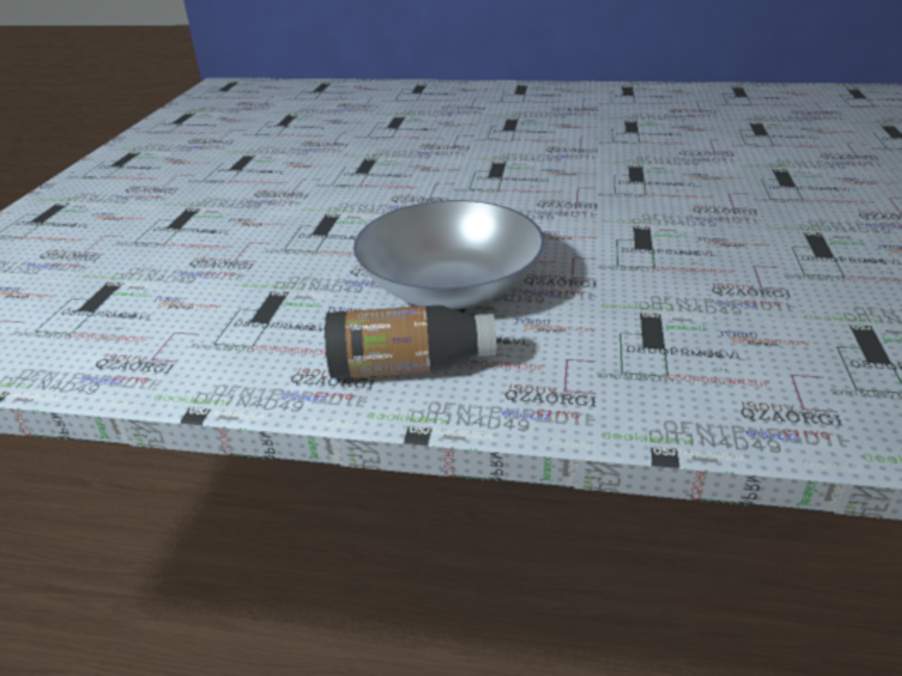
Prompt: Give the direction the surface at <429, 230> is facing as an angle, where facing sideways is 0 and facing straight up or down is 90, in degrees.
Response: 39

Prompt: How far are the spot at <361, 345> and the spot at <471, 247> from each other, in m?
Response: 0.206

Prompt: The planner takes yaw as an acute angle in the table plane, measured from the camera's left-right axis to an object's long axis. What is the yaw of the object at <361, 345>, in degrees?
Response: 4

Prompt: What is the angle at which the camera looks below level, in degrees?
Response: 35

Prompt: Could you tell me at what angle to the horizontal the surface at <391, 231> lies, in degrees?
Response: 58

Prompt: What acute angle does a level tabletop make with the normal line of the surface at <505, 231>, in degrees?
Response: 35

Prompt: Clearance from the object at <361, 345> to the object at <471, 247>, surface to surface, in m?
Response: 0.015

